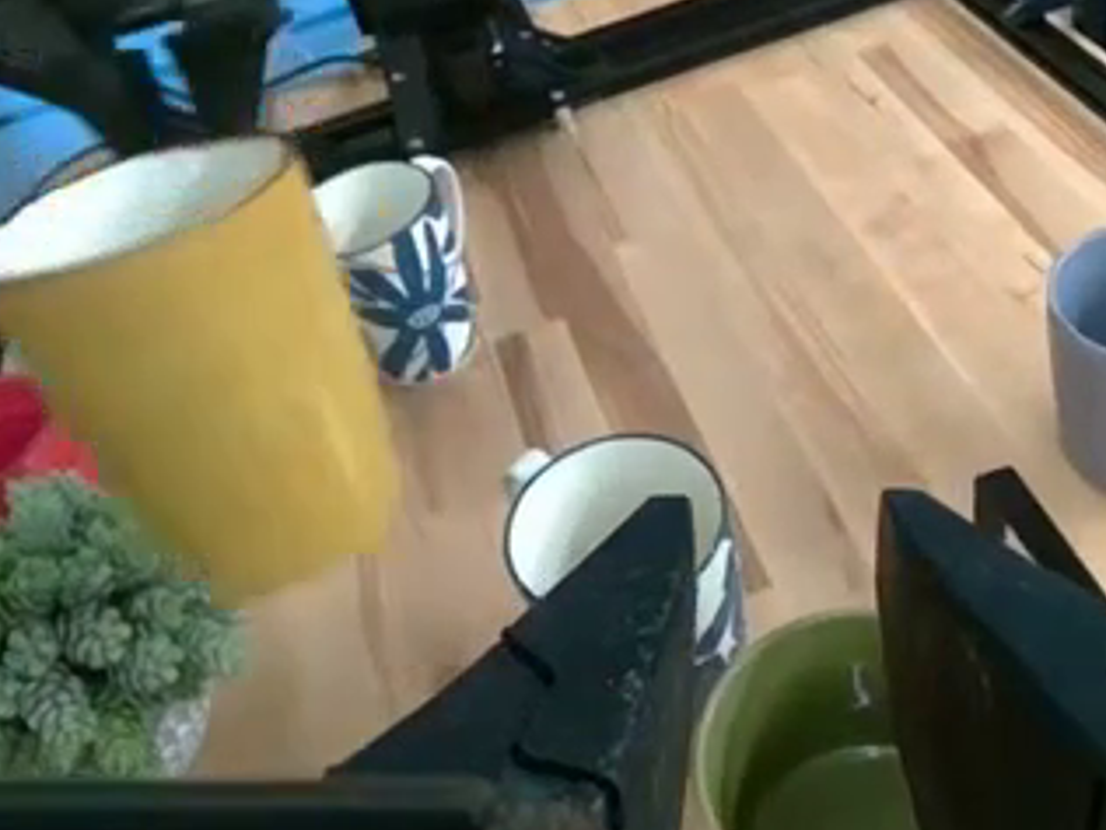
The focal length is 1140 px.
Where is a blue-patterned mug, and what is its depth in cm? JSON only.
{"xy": [390, 204], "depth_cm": 62.6}
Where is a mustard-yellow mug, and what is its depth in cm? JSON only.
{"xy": [162, 292], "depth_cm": 28.6}
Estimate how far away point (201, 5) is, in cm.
34.2
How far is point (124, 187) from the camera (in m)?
0.355
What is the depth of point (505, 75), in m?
0.830
